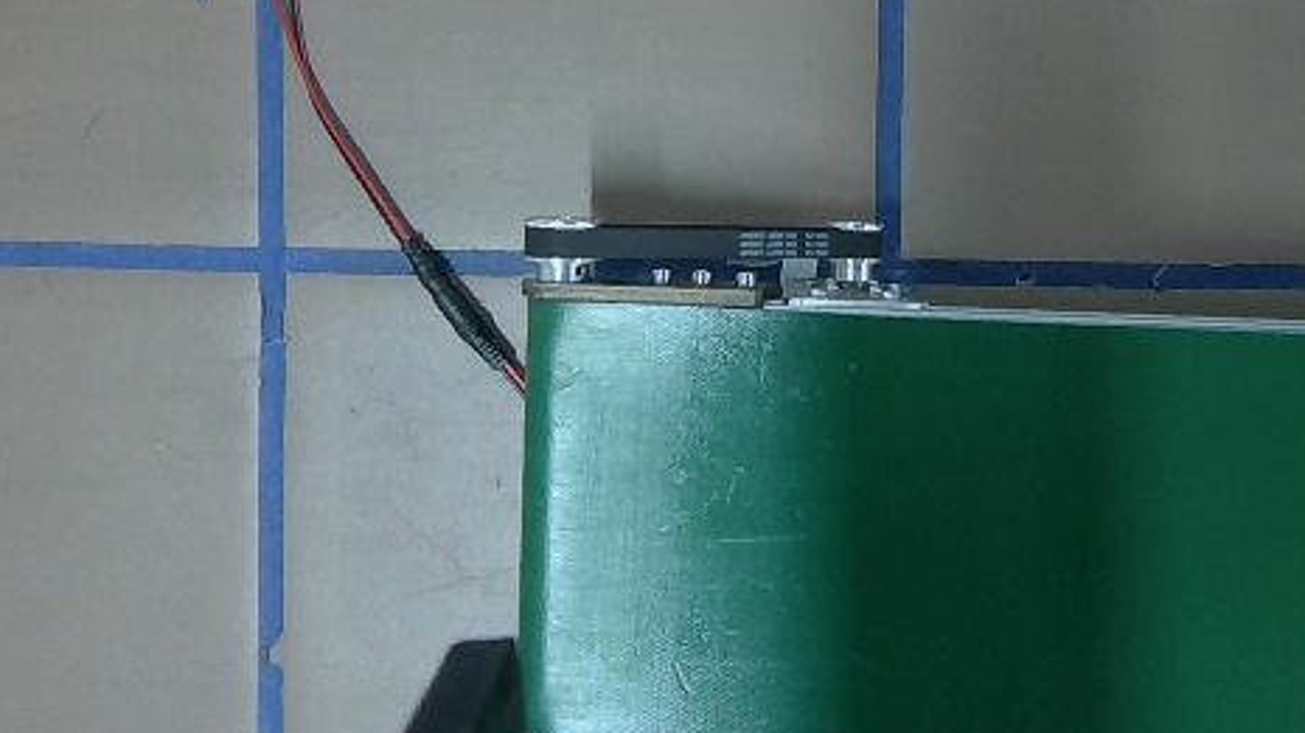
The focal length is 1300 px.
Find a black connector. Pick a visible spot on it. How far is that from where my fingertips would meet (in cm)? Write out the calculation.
Where the fingertips would meet: at (908, 660), depth ≈ 16.0 cm
Black connector: at (442, 279), depth ≈ 50.2 cm
Ahead = object depth - fingertip depth = 50.2 - 16.0 = 34.2 cm
Right of the fingertips ≈ -15.3 cm
Down from the fingertips ≈ -2.4 cm
Distance = √(ahead² + right² + down²) = √(34.2² + (-15.3)² + (-2.4)²) = 37.5 cm
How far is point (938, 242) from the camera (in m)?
0.505
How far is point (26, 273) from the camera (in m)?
0.505
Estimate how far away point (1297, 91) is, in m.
0.503
